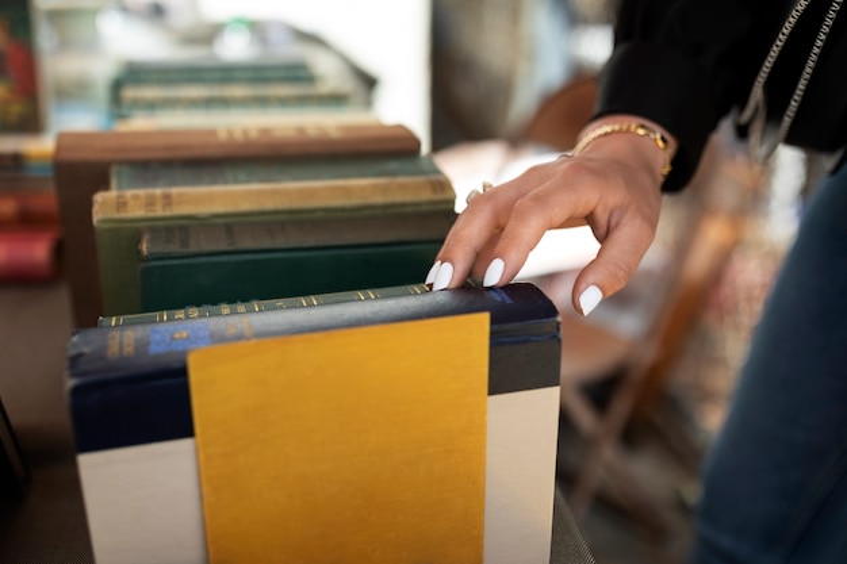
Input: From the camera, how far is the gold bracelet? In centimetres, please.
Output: 86.1 cm.
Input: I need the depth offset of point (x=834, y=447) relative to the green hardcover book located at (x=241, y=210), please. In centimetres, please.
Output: Depth difference is 17.1 cm.
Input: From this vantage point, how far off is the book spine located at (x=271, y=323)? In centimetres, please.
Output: Close to 64.5 cm.
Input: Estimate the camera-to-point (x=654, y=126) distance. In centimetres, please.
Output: Around 87.5 cm.
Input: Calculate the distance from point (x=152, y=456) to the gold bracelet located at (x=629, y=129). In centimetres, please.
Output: 41.0 cm
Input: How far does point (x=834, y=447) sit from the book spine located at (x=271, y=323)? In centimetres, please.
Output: roughly 51.4 cm
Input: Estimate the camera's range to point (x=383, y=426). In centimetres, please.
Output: It's roughly 64.6 cm from the lens.
